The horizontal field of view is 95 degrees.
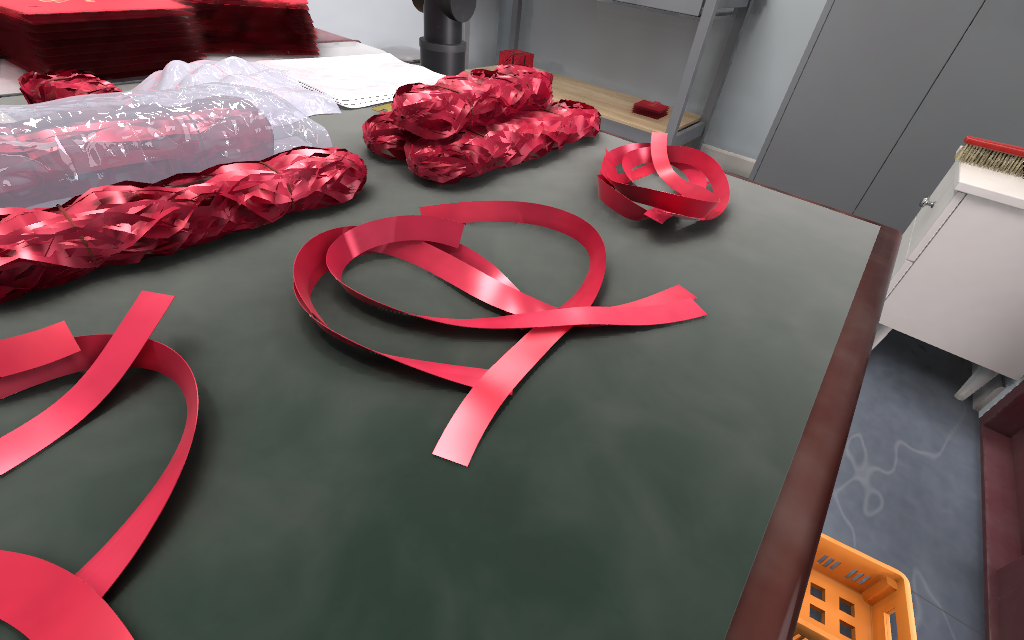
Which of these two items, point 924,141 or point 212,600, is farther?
point 924,141

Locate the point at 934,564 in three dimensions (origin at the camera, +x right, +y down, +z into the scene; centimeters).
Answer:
(86.7, 50.2, 96.0)

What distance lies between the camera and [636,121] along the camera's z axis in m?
2.34

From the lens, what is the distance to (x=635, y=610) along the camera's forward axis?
150 mm

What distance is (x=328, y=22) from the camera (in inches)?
89.71

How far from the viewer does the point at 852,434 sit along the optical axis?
1211mm

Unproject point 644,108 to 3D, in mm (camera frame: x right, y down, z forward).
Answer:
(687, -1096, 2424)

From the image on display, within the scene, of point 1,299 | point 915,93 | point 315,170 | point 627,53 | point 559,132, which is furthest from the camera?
point 627,53

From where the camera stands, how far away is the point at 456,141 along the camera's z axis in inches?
14.70

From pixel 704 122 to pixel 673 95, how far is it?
276 millimetres

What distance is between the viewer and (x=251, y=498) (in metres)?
0.17

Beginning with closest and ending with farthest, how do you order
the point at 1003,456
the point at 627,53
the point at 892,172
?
the point at 1003,456, the point at 892,172, the point at 627,53

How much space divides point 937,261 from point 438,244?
1489 mm

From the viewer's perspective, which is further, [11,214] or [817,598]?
[817,598]

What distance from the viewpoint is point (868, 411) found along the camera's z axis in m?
1.28

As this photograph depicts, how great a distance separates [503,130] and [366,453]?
314mm

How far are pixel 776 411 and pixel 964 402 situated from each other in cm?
164.4

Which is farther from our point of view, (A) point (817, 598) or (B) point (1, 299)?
(A) point (817, 598)

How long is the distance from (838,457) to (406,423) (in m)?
0.19

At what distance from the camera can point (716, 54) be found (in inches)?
95.76

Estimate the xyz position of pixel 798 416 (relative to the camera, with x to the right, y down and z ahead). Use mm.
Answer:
(136, 46, 223)

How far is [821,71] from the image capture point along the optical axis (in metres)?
1.85

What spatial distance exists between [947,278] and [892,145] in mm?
885
